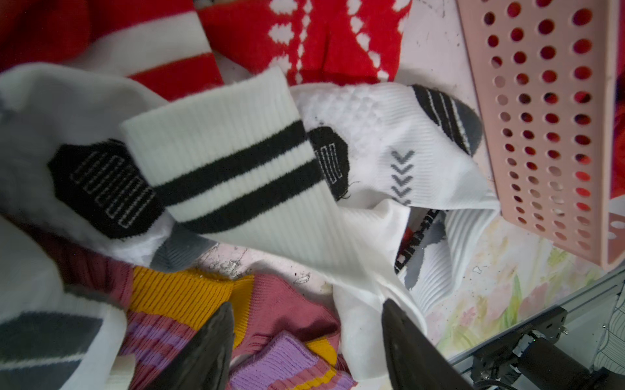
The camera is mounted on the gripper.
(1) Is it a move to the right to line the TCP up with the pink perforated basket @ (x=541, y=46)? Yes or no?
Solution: yes
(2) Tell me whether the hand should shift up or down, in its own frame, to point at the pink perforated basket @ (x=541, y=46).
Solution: For pointing at the pink perforated basket @ (x=541, y=46), the required vertical shift in the gripper frame is up.
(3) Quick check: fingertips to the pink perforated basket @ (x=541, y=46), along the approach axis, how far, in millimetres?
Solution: Along where the gripper points, the separation between its tips and the pink perforated basket @ (x=541, y=46) is 99 millimetres.
